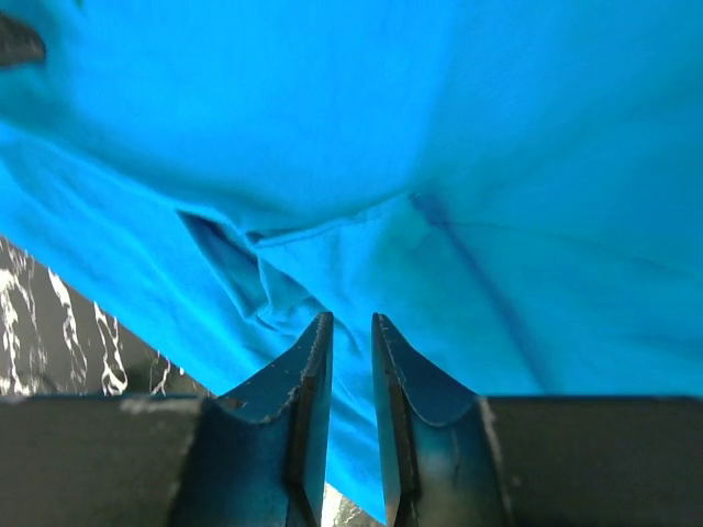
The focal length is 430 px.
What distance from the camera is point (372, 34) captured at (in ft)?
0.48

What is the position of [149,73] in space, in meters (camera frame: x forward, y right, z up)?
(0.205, -0.099, 0.094)

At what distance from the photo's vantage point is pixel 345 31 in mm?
151

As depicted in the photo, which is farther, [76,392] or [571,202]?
[76,392]

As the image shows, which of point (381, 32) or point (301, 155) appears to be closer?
point (381, 32)

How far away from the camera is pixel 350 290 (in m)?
0.16

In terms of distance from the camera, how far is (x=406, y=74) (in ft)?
0.47

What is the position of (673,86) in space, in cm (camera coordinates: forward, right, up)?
(11.2, 8.4, 4.8)

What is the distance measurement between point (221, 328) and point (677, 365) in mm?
191

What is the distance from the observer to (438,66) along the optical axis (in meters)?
0.14

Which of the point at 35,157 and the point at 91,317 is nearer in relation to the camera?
the point at 35,157

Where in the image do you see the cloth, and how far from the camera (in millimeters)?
[461, 132], 140 millimeters

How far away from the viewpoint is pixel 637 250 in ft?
0.41

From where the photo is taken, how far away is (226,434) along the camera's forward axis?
4.3 centimetres

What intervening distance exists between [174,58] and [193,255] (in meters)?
0.09

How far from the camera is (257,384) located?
0.09m

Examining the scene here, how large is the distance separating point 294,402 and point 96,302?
0.25 metres

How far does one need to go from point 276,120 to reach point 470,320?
109mm
